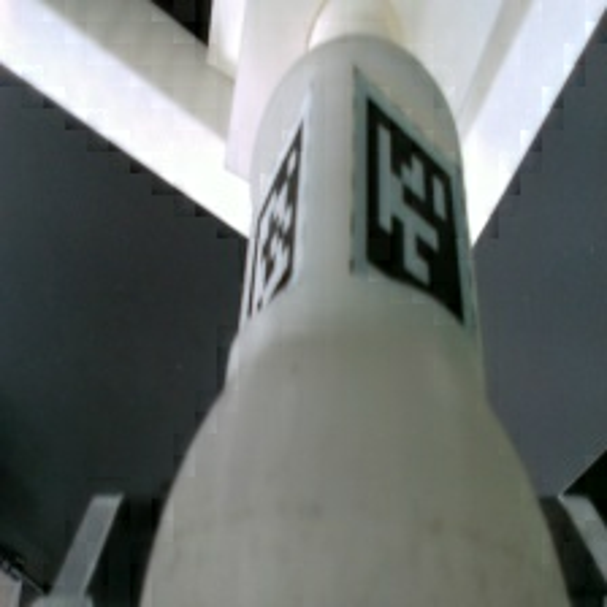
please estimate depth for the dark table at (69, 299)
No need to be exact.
9 in
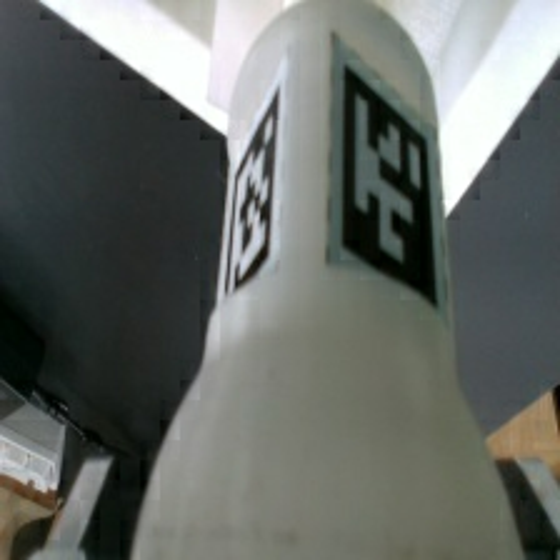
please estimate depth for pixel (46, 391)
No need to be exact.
14 in
